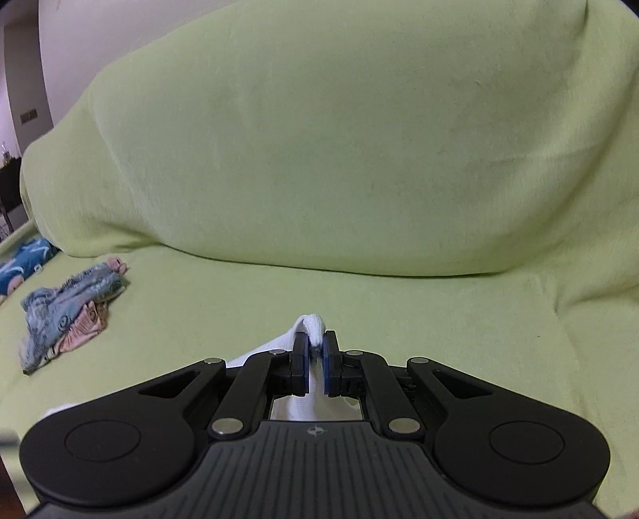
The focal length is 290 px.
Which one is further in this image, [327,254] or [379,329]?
[327,254]

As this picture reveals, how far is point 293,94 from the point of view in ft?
1.049

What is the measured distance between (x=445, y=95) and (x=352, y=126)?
0.385 ft

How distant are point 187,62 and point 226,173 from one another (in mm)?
195

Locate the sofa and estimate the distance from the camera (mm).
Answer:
(360, 160), 345 mm

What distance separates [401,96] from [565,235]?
0.287m

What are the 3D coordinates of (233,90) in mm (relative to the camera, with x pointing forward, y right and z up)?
(339, -110, 245)

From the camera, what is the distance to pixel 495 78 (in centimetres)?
22.6

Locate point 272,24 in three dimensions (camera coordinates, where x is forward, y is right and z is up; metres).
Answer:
(0.273, -0.052, 0.307)

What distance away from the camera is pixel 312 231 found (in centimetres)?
41.1

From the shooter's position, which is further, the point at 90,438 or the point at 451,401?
the point at 451,401

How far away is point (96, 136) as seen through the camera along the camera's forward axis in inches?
19.09

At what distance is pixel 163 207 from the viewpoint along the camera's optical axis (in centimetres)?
49.3

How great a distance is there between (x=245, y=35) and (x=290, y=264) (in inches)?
13.31

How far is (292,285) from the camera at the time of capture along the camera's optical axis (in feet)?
1.257

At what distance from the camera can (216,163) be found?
0.414 meters

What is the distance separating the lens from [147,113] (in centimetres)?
40.4

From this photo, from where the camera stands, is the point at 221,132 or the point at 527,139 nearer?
the point at 527,139
